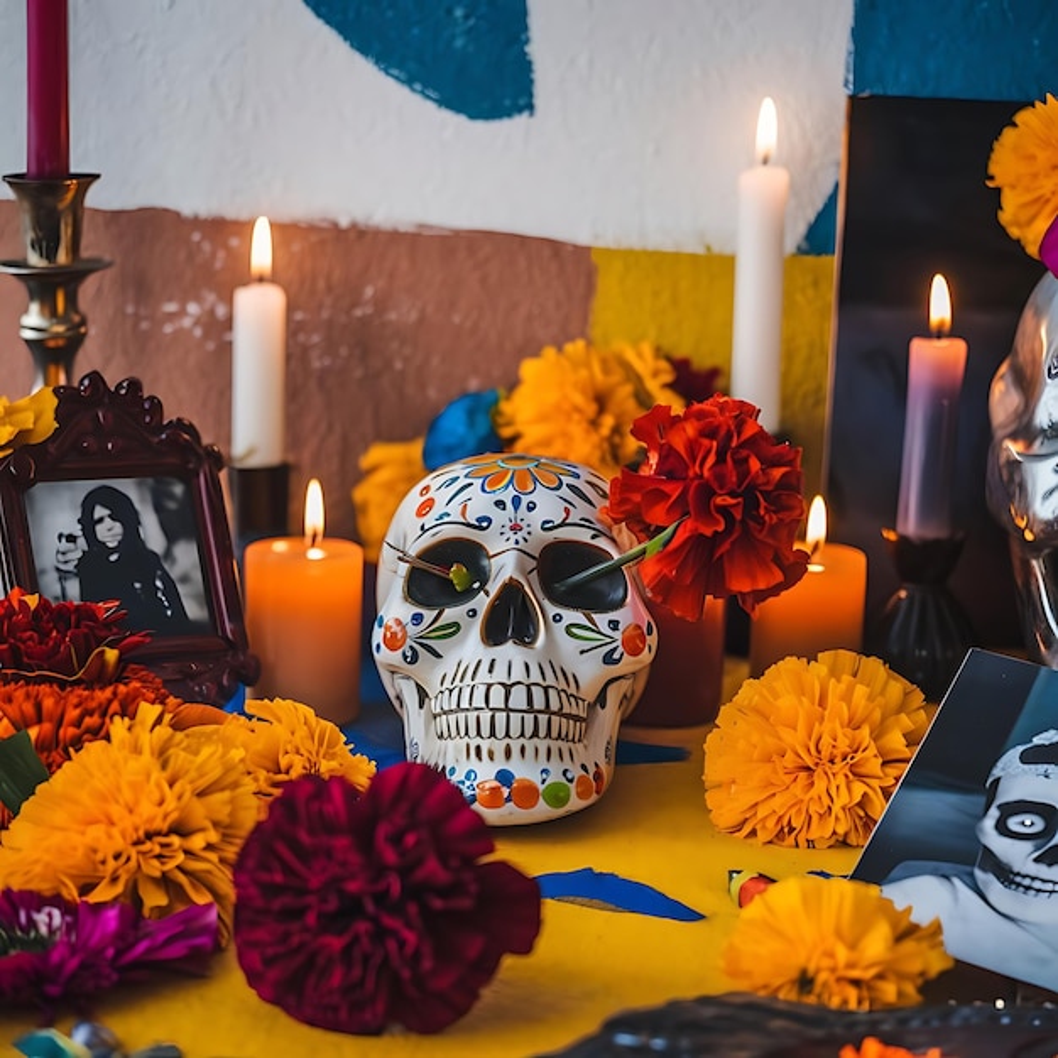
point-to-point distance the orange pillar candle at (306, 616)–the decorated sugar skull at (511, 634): 11.5cm
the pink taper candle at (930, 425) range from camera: 105.5cm
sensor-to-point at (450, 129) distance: 113.2cm
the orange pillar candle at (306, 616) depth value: 103.0cm
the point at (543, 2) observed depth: 111.9cm
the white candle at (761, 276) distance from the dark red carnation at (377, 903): 41.2cm
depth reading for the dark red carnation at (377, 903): 78.3cm
